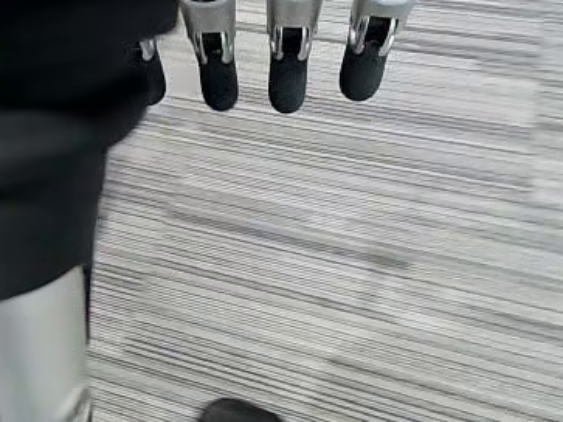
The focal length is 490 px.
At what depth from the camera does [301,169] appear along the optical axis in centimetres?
69.1

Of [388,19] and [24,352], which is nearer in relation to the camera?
[24,352]

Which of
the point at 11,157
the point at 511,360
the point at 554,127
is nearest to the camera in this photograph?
the point at 11,157

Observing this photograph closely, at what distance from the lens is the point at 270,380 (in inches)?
23.61

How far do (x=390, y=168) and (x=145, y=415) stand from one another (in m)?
0.453

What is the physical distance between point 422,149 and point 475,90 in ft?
0.386

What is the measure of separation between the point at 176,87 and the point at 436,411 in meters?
0.572

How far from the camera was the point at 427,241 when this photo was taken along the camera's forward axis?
643mm

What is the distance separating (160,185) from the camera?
0.701 metres

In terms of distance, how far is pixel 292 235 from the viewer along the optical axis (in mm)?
660

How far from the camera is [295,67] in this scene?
17.7 centimetres

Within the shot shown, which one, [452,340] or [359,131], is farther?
[359,131]

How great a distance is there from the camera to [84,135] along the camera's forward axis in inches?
2.37

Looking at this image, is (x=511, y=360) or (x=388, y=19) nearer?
(x=388, y=19)

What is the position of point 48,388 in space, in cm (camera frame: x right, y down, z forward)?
(-3.9, 3.0, 7.9)

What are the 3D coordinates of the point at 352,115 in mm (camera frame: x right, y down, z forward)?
(102, -138, 713)

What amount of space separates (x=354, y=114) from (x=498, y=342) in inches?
13.79

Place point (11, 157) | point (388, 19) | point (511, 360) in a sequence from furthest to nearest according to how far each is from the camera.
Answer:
1. point (511, 360)
2. point (388, 19)
3. point (11, 157)

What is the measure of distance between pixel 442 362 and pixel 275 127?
1.250 ft

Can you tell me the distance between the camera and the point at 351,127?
70.7 cm

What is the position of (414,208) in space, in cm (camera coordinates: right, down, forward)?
(17.5, -0.4, 66.0)

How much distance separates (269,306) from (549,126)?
444mm

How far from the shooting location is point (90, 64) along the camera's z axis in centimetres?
5.9
